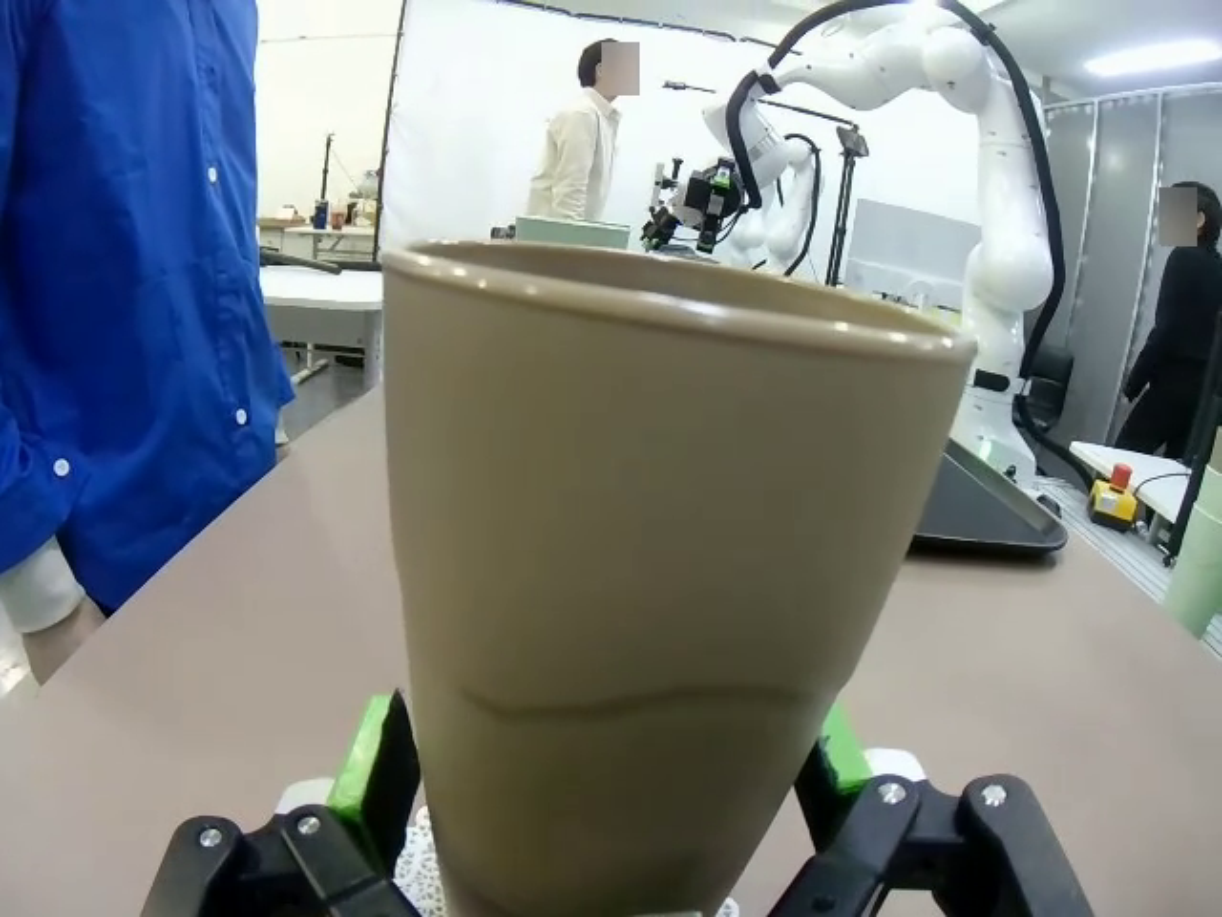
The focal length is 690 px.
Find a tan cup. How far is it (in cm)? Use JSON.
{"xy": [659, 575], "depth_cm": 7.1}
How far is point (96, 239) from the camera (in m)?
0.394
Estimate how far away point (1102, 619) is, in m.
0.340
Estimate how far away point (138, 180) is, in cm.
40.2
